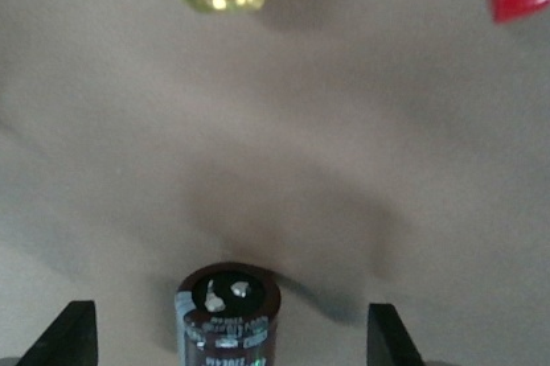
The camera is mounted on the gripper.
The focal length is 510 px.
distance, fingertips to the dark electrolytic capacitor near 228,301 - 1 inch
